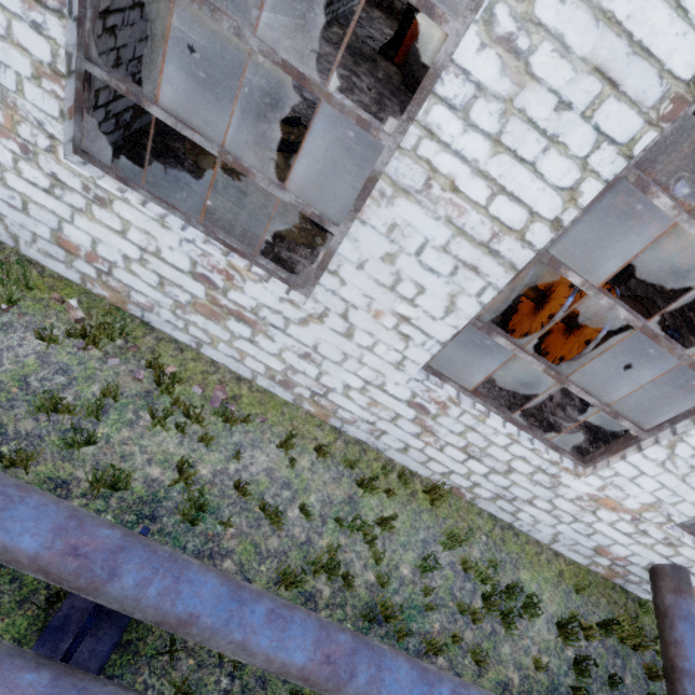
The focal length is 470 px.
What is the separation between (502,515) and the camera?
7.40 metres

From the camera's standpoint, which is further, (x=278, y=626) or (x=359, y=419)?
(x=359, y=419)

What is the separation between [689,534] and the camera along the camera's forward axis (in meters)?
6.60

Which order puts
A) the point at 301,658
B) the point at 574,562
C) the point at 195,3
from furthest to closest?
the point at 574,562
the point at 195,3
the point at 301,658

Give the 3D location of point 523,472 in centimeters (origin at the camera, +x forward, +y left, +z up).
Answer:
(656, -256, -184)

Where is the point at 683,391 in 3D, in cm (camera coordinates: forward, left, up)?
(1066, -802, -107)

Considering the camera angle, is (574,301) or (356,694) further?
(574,301)

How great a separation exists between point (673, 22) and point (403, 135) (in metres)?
2.02

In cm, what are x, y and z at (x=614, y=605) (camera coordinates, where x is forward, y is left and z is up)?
(746, -461, -446)

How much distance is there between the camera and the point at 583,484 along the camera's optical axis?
6.35m

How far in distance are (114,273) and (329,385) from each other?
121 inches

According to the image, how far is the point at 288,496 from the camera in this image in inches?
241

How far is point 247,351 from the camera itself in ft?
21.5

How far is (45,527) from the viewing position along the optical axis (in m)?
3.70

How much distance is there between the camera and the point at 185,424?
19.5 feet

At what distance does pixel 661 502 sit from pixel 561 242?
405 inches

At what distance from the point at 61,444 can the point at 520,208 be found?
533 cm

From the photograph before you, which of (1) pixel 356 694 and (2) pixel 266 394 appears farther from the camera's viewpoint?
(2) pixel 266 394

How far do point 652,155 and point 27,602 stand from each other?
2402 centimetres

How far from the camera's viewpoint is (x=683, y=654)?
6.01 metres

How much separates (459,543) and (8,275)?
6863 mm

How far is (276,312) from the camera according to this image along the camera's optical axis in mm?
5926

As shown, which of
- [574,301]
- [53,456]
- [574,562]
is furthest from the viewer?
[574,301]
